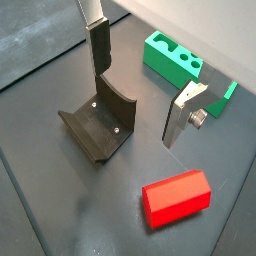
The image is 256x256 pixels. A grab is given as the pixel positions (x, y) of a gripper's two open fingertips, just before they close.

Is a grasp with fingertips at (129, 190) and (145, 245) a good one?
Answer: No

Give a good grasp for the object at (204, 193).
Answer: [[165, 175], [182, 229]]

